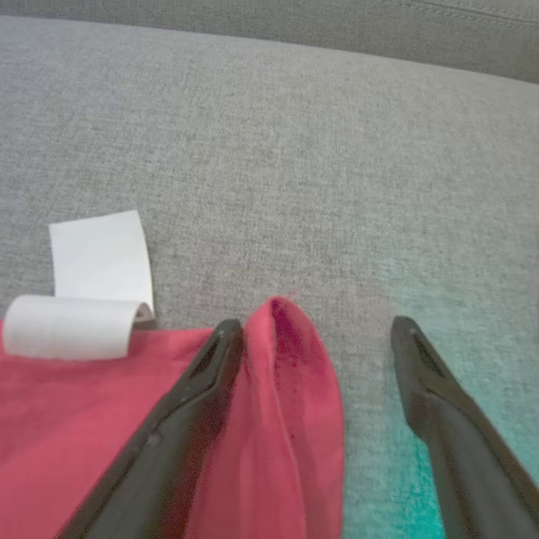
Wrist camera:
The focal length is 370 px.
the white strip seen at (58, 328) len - 1 inch.
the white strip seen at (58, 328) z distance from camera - 3 inches.
